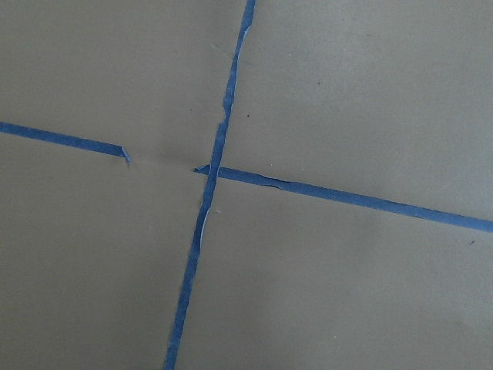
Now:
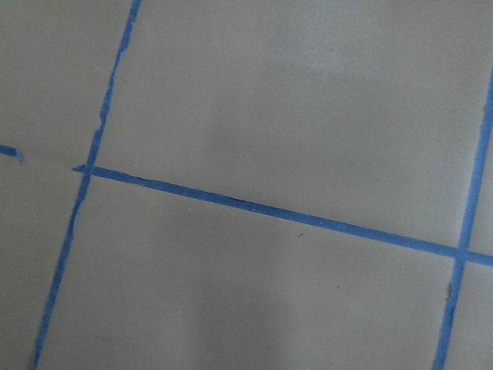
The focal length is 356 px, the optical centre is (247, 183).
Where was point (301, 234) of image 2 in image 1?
[474, 240]
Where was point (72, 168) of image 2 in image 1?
[192, 169]
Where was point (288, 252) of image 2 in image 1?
[460, 261]
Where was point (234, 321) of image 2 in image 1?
[401, 342]
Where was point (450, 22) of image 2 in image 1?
out of view
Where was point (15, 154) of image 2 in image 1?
[121, 154]
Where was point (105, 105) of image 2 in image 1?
[229, 93]
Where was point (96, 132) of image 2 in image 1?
[220, 125]
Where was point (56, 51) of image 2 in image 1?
[164, 29]
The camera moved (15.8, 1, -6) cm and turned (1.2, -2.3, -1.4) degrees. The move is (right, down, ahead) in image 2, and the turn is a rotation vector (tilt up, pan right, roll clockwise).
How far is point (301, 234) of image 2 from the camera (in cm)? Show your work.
Match in image 1: (474, 240)
Lens distortion: small
Corrected for the turn = (474, 240) rotated by (-1.2, 2.3, 1.4) degrees = (494, 255)
Shift in x = 494 - 301 = 193 px
Pixels from centre = 494 - 247 = 247 px
Depth = (focal length × move right - pixels from centre × move ahead) / shift = (356 × 15.8 - 247 × (-6)) / 193 = (5624.8 - (-1482)) / 193 = 7106.8 / 193 = 36.8 cm
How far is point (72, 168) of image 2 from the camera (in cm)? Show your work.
Match in image 1: (192, 169)
Lens distortion: small
Corrected for the turn = (192, 169) rotated by (-1.2, 2.3, 1.4) degrees = (207, 175)
Shift in x = 207 - 72 = 135 px
Pixels from centre = 207 - 247 = -40 px
Depth = (focal length × move right - pixels from centre × move ahead) / shift = (356 × 15.8 - (-40) × (-6)) / 135 = (5624.8 - 240) / 135 = 5384.8 / 135 = 39.9 cm
